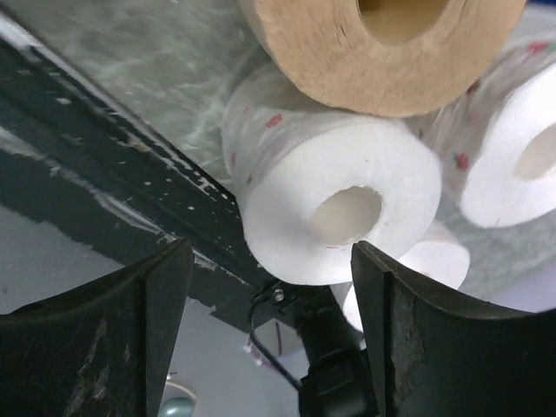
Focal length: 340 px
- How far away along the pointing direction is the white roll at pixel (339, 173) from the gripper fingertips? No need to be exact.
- 3 cm
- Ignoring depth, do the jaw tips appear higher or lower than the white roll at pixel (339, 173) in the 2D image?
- Lower
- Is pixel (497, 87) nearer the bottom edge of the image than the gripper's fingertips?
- No
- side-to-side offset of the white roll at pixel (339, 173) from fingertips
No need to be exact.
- Right 3 cm
